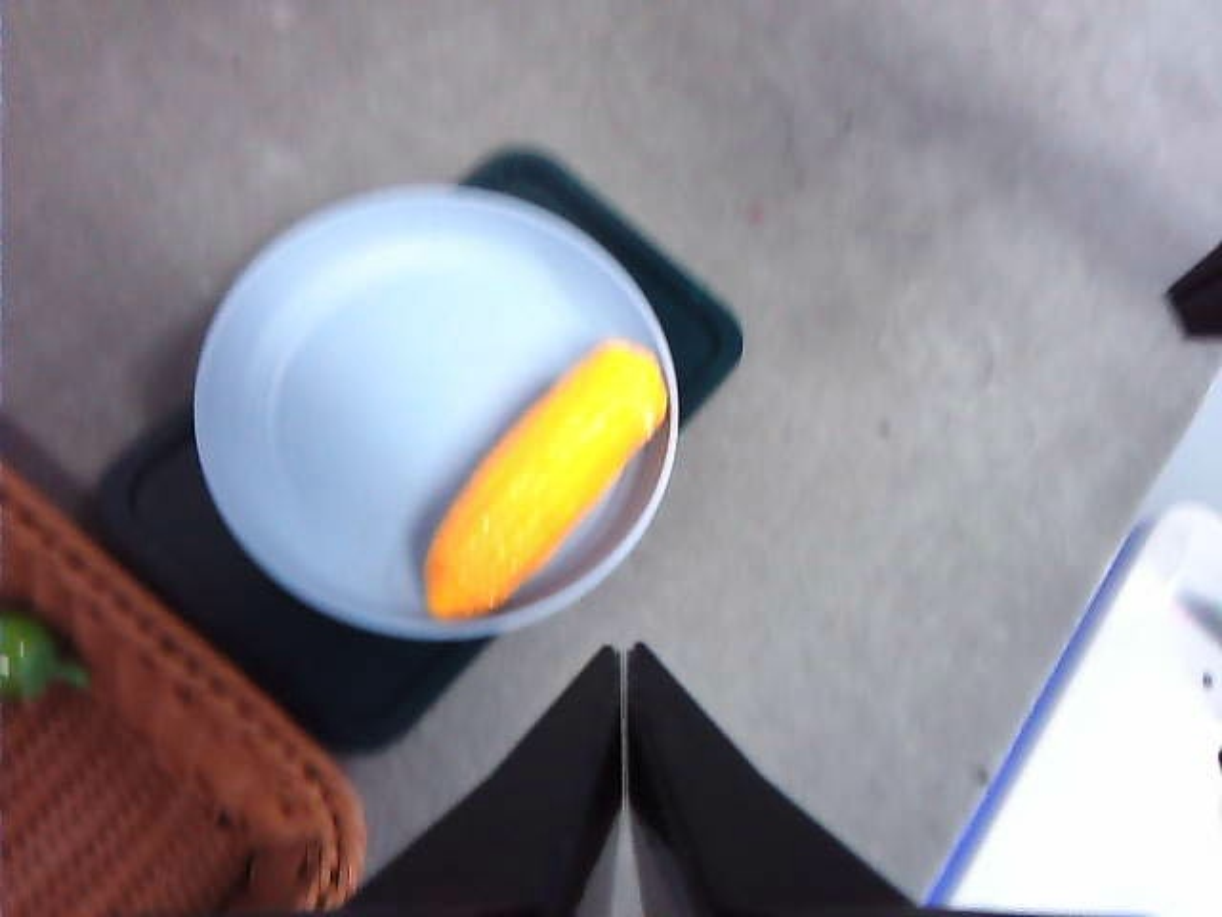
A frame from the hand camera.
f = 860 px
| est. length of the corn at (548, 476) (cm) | 14.3 |
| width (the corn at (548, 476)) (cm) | 4.8 |
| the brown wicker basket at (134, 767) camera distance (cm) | 32.3 |
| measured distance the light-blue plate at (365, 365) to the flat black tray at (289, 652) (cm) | 13.3 |
